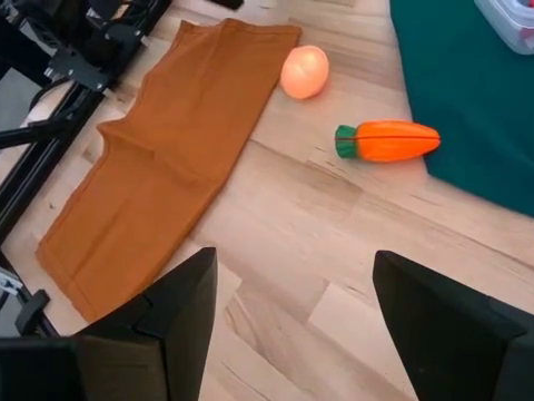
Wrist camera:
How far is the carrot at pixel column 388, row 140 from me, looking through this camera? Maybe 32.0 cm.
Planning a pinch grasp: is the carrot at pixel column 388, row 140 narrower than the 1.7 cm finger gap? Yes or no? no
